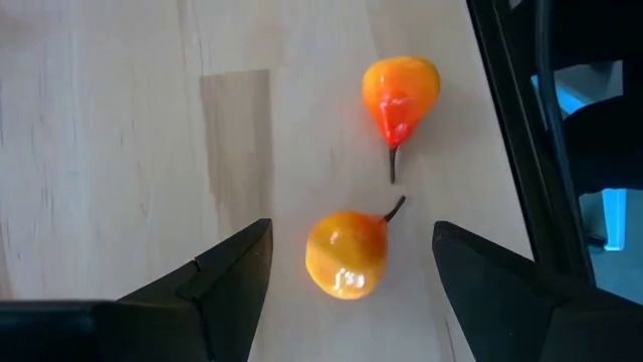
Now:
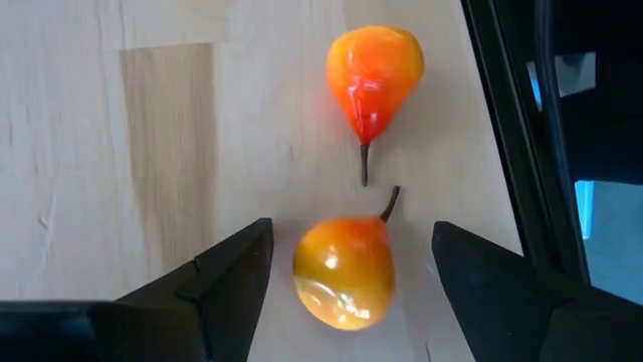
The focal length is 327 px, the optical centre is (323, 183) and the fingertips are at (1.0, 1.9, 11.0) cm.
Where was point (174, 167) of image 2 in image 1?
[240, 165]
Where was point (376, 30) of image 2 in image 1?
[402, 59]
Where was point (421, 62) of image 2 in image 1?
[438, 84]
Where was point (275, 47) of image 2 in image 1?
[320, 71]
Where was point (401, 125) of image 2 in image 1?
[423, 132]
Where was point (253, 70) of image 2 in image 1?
[302, 90]
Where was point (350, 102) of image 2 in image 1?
[381, 115]
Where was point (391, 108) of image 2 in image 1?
[414, 120]
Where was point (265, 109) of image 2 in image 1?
[312, 119]
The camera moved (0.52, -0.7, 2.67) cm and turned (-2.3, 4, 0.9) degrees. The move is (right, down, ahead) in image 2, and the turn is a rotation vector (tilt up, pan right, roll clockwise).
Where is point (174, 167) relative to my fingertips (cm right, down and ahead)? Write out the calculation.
In image 1: (240, 165)
Lens distortion: small
Without the rotation = (240, 165) rotated by (2.3, -4, -0.9) degrees = (215, 153)
Shift in x = 215 - 174 = 41 px
Pixels from centre = 215 - 323 = -108 px
Depth = (focal length · move right - pixels from centre · move ahead) / shift = (327 · 0.52 - (-108) · 2.67) / 41 = (170.04 - (-288.36)) / 41 = 458.4 / 41 = 11.2 cm
Right of the camera = (x - centre x) · depth / focal length = (174 - 323) · 11.2 / 327 = -5.1 cm
Down from the camera = (y - centre y) · depth / focal length = (167 - 183) · 11.2 / 327 = -0.5 cm
From the fingertips = (right, down, depth) - fingertips = (-5.1, -0.5, 11.2) - (1.0, 1.9, 11.0) = (-6.1, -2.4, 0.2) cm
Would the fingertips close on that exact spot? no
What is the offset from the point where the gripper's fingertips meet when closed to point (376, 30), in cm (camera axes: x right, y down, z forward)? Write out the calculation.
In image 1: (402, 59)
Lens distortion: small
Without the rotation = (402, 59) rotated by (2.3, -4, -0.9) degrees = (377, 45)
Shift in y = 45 - 30 = 15 px
Pixels from centre = 45 - 183 = -138 px
Depth = (focal length · move down - pixels from centre · move ahead) / shift = (327 · (-0.7) - (-138) · 2.67) / 15 = (-228.9 - (-368.46)) / 15 = 139.56 / 15 = 9.3 cm
Right of the camera = (x - centre x) · depth / focal length = (376 - 323) · 9.3 / 327 = 1.5 cm
Down from the camera = (y - centre y) · depth / focal length = (30 - 183) · 9.3 / 327 = -4.4 cm
From the fingertips = (right, down, depth) - fingertips = (1.5, -4.4, 9.3) - (1.0, 1.9, 11.0) = (0.5, -6.3, -1.7) cm
Would the fingertips close on that exact spot? no
